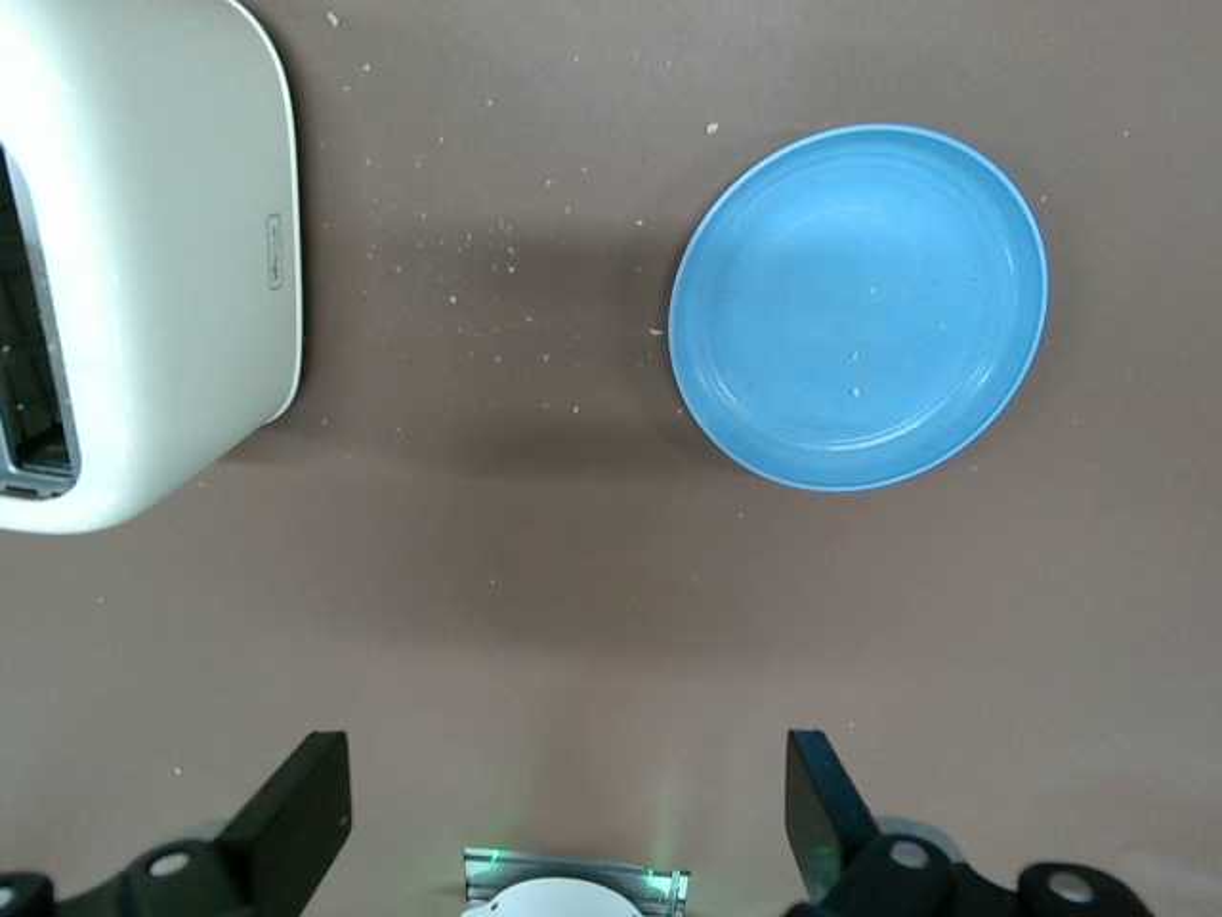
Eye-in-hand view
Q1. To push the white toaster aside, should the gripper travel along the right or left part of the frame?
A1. left

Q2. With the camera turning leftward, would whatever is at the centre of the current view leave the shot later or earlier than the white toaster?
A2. earlier

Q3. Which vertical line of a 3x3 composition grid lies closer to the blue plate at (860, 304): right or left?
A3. right

